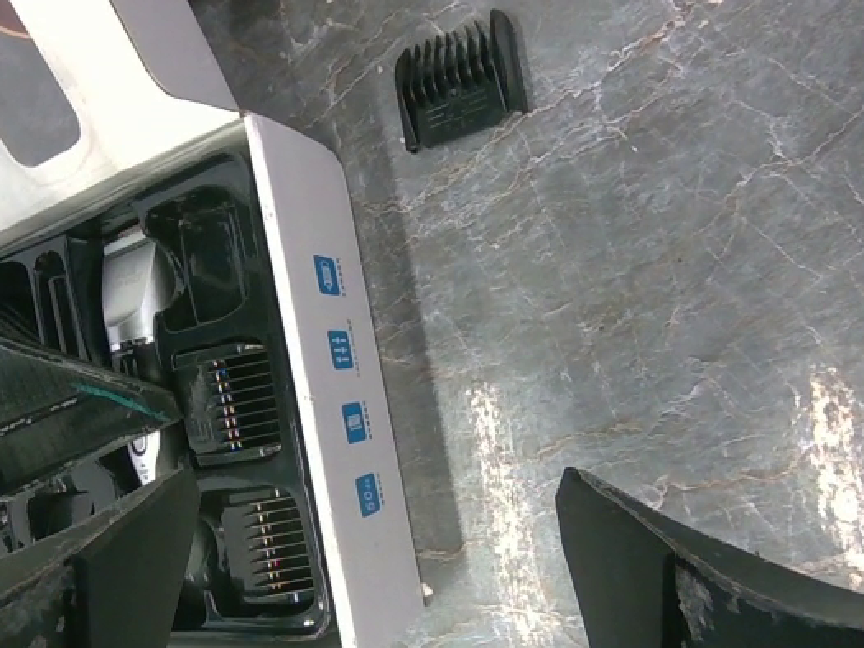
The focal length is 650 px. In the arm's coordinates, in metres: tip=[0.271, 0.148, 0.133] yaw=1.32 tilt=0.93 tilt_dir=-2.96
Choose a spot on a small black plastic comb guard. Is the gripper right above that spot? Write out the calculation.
Small black plastic comb guard: at (459, 81)
Going straight down, the gripper lands at: (528, 433)
Gap right in the picture ≈ -0.022 m
Gap up in the picture ≈ 0.136 m
Picture right, in the arm's axes = (cos(yaw), sin(yaw)) = (cos(1.32), sin(1.32)) = (0.248, 0.969)
Picture up, in the arm's axes = (-sin(yaw), cos(yaw)) = (-0.969, 0.248)
Move = gap right · picture right + gap up · picture up = -0.022 · (0.248, 0.969) + 0.136 · (-0.969, 0.248) = (-0.137, 0.012) m
Goal = tip + move = (0.271, 0.148) + (-0.137, 0.012) = (0.134, 0.160) m
Length of the move = √((-0.137)² + 0.012²) = 0.138 m
Lined up (within 0.02 m)? 0.138 ≥ 0.02, so no
